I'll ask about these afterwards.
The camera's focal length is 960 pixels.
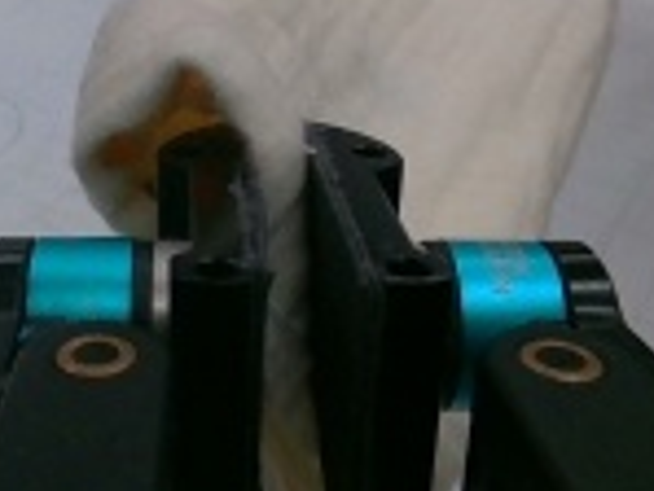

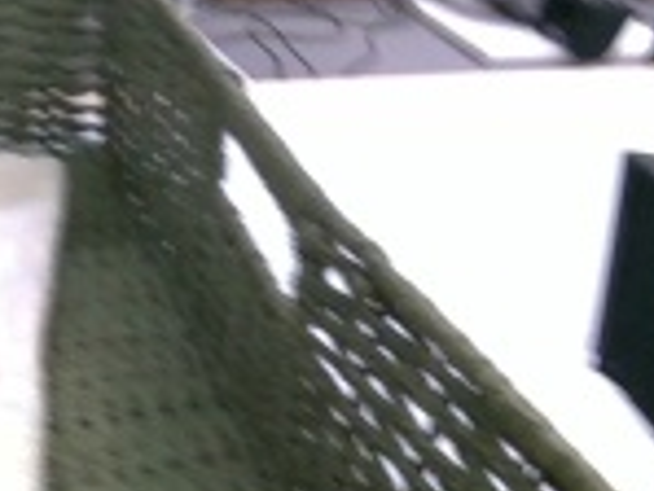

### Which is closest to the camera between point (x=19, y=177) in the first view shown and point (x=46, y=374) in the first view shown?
point (x=46, y=374) in the first view shown

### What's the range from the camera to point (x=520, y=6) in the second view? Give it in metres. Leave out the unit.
2.721

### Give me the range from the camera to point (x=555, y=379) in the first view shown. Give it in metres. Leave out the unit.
0.074

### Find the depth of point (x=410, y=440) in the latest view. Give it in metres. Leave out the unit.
0.241

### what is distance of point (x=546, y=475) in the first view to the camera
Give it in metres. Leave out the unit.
0.066

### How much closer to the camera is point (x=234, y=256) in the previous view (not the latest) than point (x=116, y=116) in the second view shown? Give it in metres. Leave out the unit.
0.358

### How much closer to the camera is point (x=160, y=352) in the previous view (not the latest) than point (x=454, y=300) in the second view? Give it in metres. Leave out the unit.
0.383

